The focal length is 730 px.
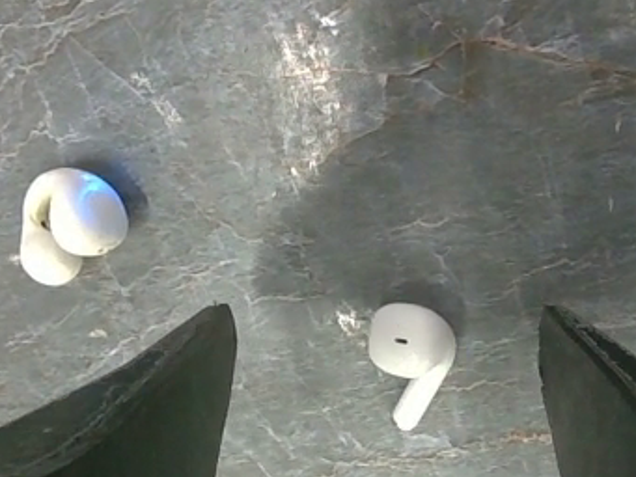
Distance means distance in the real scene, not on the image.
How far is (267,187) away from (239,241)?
1.5cm

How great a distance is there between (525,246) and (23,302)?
0.121 m

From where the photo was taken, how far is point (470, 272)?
0.150 m

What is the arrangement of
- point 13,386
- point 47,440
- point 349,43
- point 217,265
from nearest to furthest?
point 47,440 → point 349,43 → point 217,265 → point 13,386

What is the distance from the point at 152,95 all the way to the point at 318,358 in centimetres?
6.8

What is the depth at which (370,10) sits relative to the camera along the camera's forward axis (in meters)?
0.137

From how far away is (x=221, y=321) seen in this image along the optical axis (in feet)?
0.471

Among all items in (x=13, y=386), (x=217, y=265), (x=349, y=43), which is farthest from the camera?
(x=13, y=386)

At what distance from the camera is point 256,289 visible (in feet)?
0.546

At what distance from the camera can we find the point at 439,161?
0.144 metres

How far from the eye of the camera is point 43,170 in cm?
17.1

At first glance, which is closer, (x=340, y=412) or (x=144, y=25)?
(x=144, y=25)

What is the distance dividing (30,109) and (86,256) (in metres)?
0.035

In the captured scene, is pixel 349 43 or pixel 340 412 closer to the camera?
pixel 349 43

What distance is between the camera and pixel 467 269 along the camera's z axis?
0.494ft

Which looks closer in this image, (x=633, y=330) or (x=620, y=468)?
(x=620, y=468)

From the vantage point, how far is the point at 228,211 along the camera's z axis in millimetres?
161

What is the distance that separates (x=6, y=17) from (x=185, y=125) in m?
0.044

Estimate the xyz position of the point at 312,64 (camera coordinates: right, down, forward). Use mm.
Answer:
(-1, -34, 144)

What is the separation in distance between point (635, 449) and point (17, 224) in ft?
0.475

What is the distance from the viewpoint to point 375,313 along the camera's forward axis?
16.0 cm

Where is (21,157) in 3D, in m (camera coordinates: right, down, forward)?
(-0.066, -0.018, 0.171)

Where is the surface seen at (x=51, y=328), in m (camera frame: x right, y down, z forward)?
(-0.065, 0.022, 0.187)
